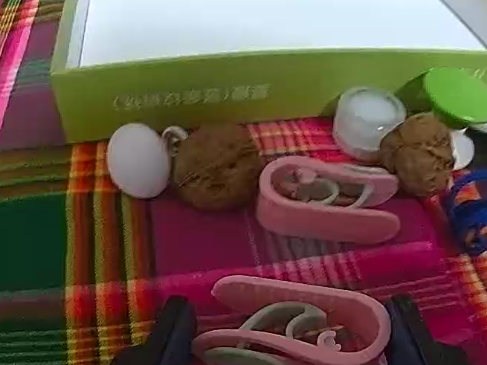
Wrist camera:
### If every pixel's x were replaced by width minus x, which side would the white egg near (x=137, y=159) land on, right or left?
right

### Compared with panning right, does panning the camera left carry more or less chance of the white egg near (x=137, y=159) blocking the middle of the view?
more

